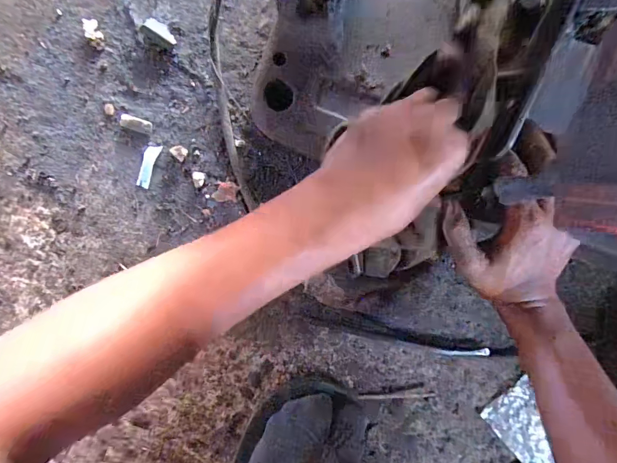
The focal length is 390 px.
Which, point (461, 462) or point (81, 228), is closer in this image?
point (81, 228)

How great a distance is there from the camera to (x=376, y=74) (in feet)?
1.100

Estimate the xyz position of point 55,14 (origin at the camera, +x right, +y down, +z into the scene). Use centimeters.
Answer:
(-25.2, -21.6, 38.0)

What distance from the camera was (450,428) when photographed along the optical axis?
0.448 m

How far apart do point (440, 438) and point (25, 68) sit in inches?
23.13

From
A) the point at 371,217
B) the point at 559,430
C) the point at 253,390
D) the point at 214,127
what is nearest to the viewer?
the point at 371,217

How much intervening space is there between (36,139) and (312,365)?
14.77 inches

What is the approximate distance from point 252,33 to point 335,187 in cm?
24.9

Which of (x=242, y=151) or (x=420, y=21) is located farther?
(x=242, y=151)

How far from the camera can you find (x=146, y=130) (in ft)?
1.296

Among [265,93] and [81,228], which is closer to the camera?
[265,93]

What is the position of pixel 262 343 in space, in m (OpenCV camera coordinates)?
(-0.050, 0.123, 0.433)

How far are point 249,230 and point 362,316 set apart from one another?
0.799 feet

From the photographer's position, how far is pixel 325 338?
0.433 meters

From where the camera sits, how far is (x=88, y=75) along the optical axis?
38.8cm

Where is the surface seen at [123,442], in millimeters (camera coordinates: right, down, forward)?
(-206, 234, 435)

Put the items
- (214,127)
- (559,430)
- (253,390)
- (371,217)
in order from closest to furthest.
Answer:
(371,217), (559,430), (214,127), (253,390)

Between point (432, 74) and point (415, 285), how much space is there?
0.711ft

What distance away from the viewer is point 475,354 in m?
0.436

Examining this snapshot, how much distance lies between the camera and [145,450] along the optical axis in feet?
1.446

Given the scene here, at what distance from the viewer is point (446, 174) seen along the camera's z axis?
0.829 feet

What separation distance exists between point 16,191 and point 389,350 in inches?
16.94

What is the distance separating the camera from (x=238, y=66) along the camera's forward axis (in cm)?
39.4
